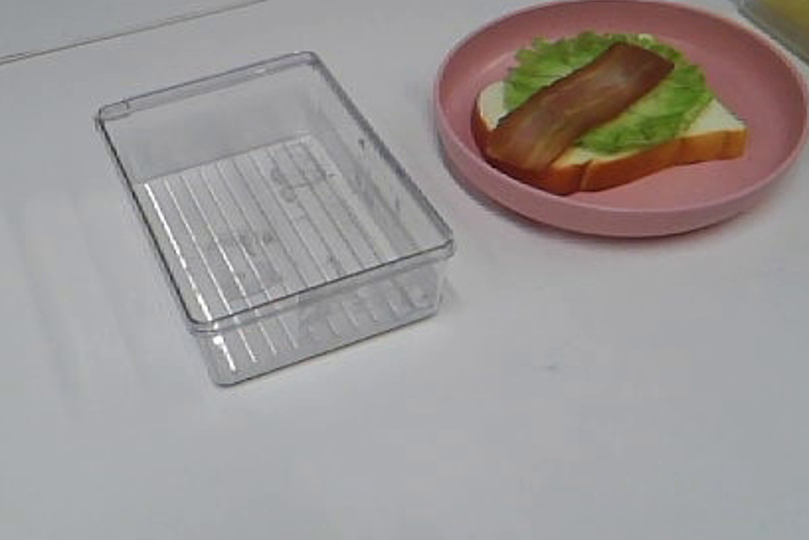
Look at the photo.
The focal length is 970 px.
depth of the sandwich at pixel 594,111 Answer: Around 549 millimetres
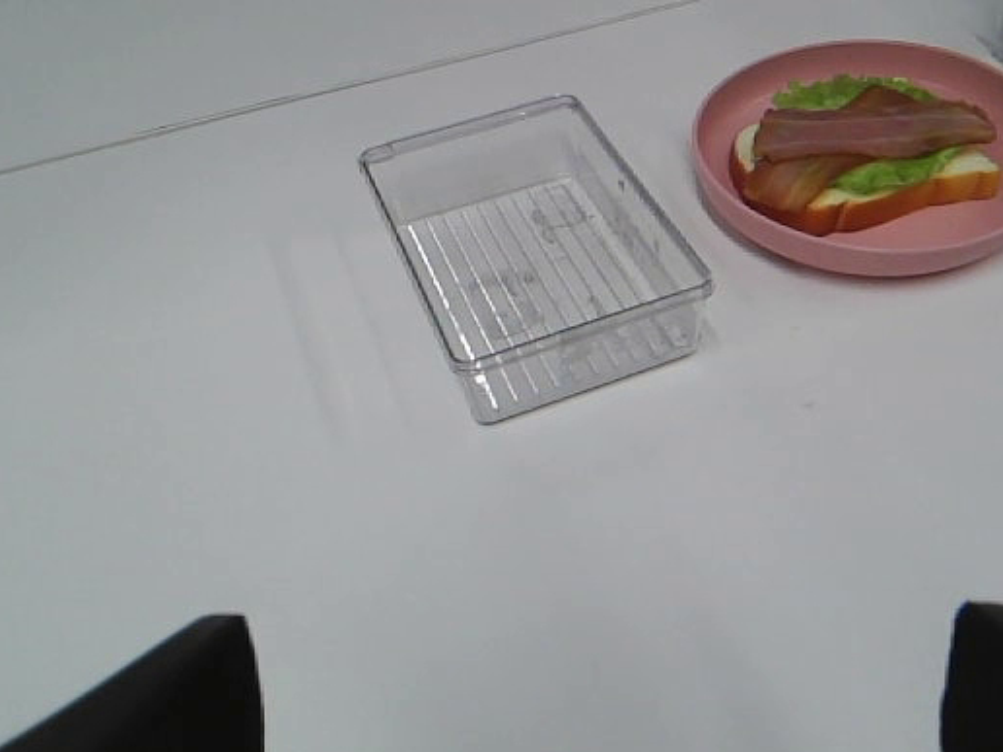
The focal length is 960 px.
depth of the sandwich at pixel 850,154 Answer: Around 546 millimetres
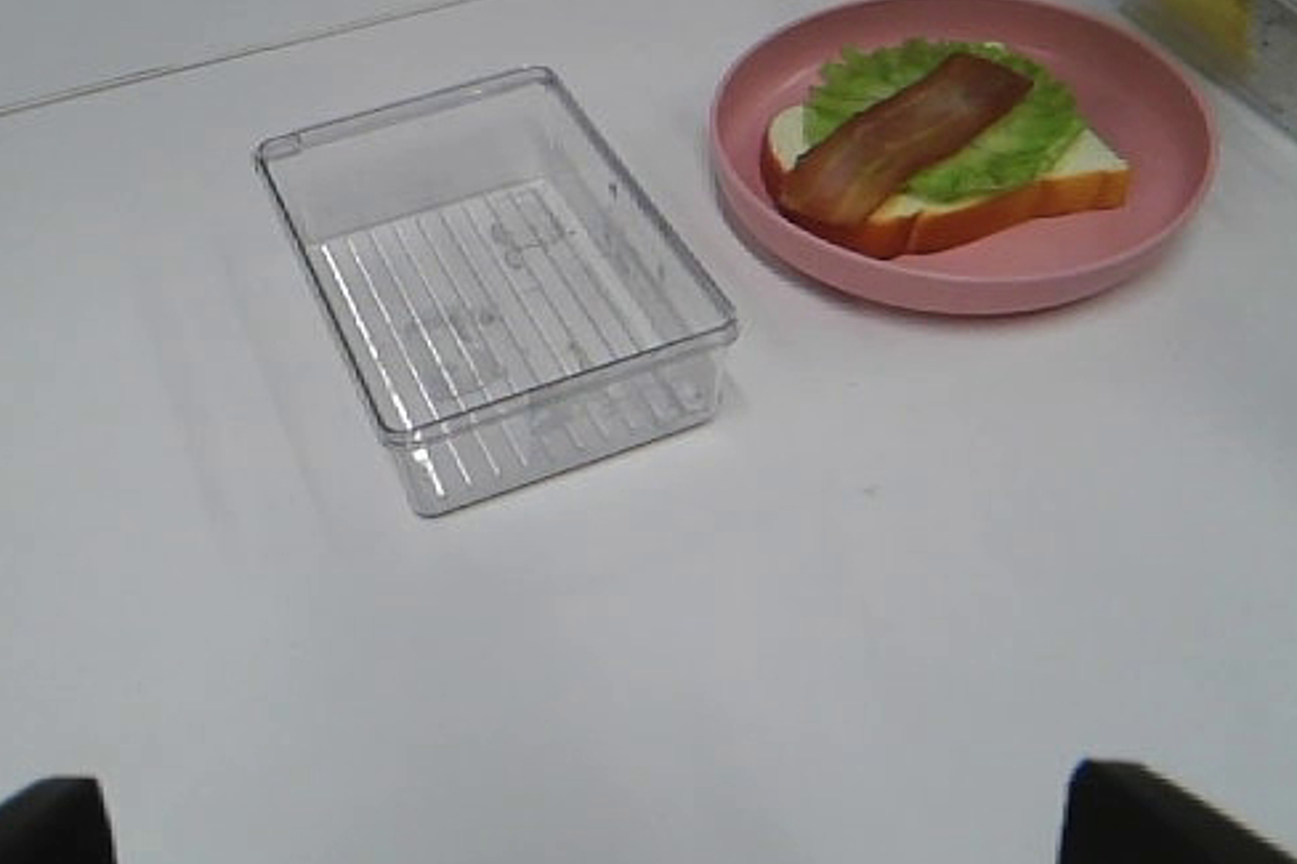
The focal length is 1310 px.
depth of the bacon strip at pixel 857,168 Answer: Around 541 millimetres
